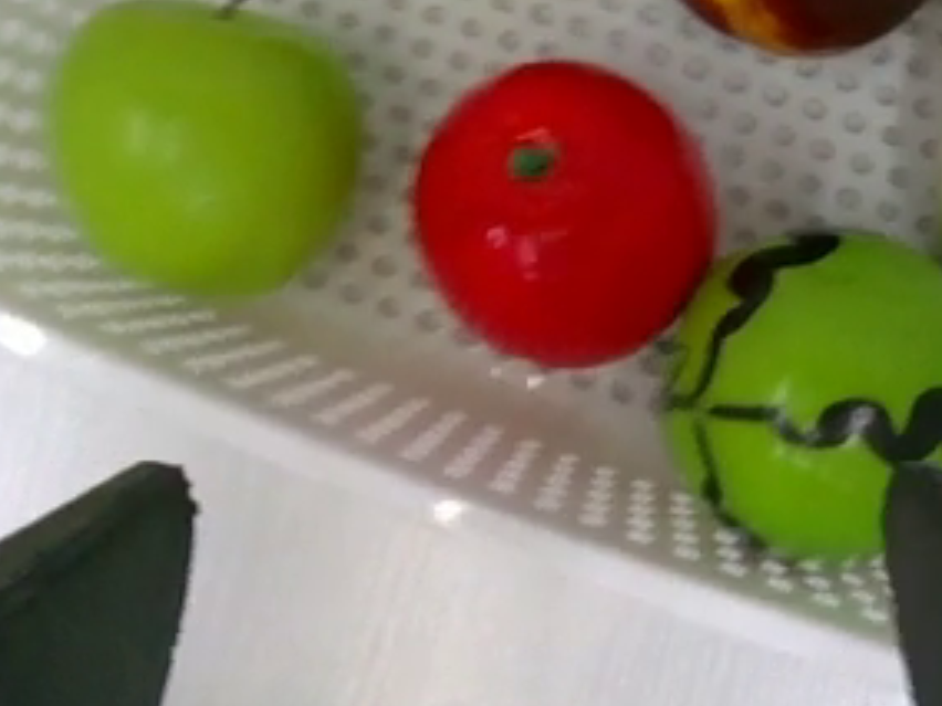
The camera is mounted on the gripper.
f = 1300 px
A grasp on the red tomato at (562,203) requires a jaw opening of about 7.5 cm.
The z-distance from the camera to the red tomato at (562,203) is 30.8 cm.
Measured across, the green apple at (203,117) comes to 7.5 cm.
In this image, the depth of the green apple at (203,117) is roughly 30.9 cm.
